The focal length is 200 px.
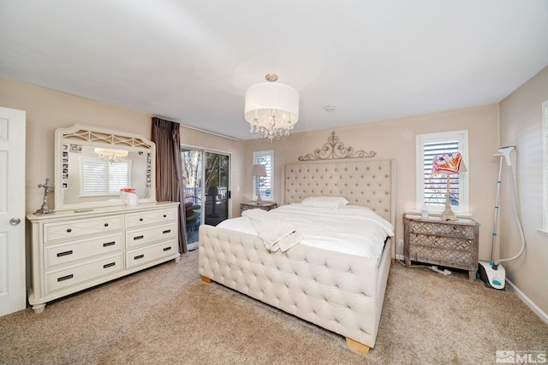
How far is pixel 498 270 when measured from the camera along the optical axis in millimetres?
2443

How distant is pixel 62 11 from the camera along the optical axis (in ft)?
4.26

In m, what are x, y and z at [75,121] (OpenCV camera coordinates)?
(-2.57, -0.79, 2.60)

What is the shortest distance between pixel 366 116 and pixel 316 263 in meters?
2.67

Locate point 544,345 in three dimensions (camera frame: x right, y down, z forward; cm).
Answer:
(217, 132, 161)

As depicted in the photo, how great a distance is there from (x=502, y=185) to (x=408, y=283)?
1.82m

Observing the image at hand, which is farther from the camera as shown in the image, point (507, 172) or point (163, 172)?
point (163, 172)

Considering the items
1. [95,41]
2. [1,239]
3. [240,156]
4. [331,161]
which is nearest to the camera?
[95,41]

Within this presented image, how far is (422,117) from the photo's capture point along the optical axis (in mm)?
3203

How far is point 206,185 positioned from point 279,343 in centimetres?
336

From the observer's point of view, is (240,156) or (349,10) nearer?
(349,10)

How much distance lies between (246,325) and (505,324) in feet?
7.84

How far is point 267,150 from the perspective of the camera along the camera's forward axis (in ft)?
15.8

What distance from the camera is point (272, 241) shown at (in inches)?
78.2

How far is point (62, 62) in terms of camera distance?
1.85m

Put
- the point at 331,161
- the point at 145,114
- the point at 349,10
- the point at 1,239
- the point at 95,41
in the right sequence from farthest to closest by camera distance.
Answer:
the point at 331,161
the point at 145,114
the point at 1,239
the point at 95,41
the point at 349,10

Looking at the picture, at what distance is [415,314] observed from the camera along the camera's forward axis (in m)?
1.99

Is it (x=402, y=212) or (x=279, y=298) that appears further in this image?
(x=402, y=212)

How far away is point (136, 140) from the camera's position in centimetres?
312

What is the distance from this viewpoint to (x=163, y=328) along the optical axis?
180 centimetres

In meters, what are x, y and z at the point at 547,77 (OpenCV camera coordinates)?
(2.59, -1.00, 1.90)

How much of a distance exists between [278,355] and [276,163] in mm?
3612

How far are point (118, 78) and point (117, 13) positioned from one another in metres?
1.06
